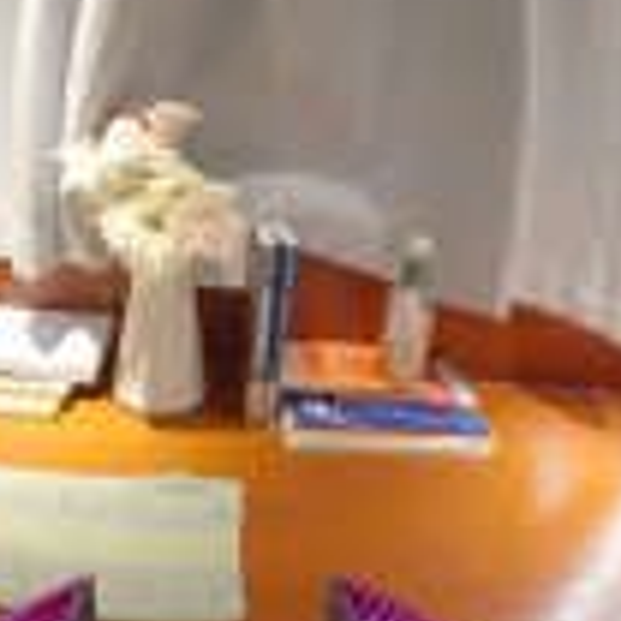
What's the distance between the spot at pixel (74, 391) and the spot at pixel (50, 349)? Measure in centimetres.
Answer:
7 centimetres
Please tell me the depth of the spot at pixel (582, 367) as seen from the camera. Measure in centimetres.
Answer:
94 centimetres
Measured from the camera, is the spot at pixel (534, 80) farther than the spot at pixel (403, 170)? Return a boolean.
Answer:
false
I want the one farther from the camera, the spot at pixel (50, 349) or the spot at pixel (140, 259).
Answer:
the spot at pixel (50, 349)
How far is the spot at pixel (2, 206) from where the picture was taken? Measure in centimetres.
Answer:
70 centimetres
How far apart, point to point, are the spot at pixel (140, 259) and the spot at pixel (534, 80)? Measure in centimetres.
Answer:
57 centimetres
